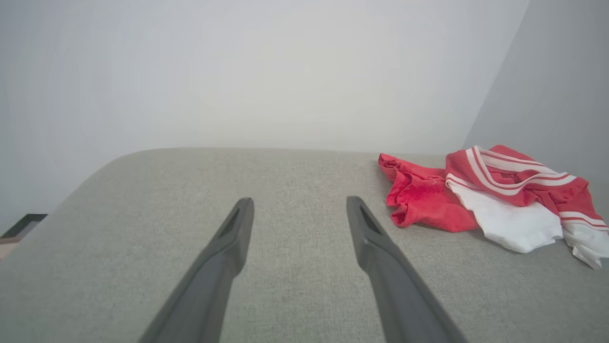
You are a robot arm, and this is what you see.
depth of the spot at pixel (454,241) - 270 mm
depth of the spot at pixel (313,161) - 411 mm
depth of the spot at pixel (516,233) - 259 mm
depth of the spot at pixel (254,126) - 612 mm
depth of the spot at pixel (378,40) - 532 mm
